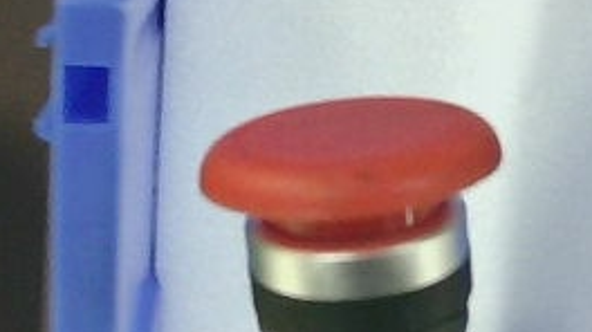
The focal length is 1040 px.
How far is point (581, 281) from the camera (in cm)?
33.0
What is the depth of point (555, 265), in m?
0.328
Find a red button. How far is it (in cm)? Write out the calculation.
Pixel: (366, 164)
Endpoints: (200, 175), (498, 160)
Span in the image = √((498 - 200)² + (175 - 160)²) = 298 px
True span ≈ 4.0 cm
Distance from the camera = focal length × true span / span in the image = 1040 × 4.0 / 298 = 14.0 cm
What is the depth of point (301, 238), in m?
0.134
